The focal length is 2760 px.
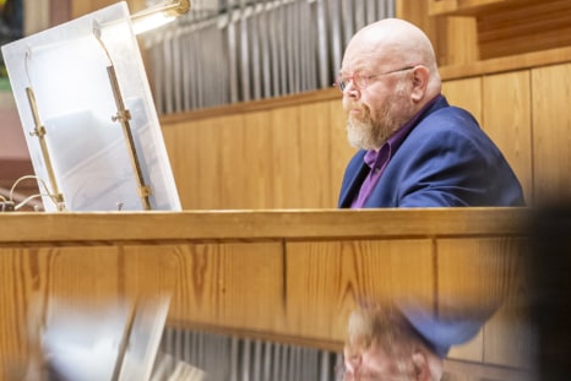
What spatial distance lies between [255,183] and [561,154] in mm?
10008

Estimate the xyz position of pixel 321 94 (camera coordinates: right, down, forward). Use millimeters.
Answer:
(132, -349, 10081)

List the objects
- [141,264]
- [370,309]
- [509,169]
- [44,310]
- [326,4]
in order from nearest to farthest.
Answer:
[370,309] < [44,310] < [141,264] < [509,169] < [326,4]

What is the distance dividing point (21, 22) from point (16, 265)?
11905 mm

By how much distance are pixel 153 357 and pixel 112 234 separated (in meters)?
2.36

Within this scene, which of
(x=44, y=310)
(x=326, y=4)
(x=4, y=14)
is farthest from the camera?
(x=4, y=14)

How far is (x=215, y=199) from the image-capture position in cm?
1196

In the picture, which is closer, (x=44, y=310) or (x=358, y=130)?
(x=44, y=310)

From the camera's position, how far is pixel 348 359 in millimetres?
1144

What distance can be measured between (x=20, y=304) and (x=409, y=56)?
137 inches

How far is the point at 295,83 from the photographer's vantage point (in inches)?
418

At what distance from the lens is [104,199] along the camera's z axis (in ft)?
17.5

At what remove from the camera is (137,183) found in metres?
5.04

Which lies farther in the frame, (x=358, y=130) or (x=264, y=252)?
(x=358, y=130)

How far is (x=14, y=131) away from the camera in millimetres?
14690

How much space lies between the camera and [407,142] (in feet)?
20.6

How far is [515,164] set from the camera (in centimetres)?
735

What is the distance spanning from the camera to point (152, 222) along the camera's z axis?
361 cm

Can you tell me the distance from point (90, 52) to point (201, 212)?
1.52 meters

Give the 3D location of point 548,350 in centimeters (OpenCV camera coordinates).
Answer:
(10, 6, 106)

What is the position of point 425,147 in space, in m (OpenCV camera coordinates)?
(0.31, -0.09, 6.03)

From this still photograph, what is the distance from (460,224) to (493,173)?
2.03 m
